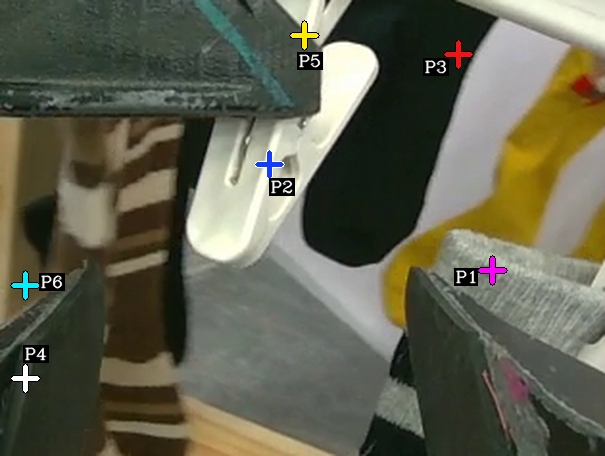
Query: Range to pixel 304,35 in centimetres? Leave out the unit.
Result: 12.3
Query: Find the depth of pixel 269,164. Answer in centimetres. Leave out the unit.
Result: 13.0
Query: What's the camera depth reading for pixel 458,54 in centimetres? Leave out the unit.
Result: 46.4
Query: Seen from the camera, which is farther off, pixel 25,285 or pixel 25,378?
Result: pixel 25,285
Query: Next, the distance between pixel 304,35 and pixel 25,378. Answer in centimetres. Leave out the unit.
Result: 6.8
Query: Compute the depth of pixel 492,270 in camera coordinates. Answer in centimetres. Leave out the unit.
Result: 15.8
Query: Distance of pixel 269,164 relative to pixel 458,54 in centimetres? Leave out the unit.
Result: 36.3
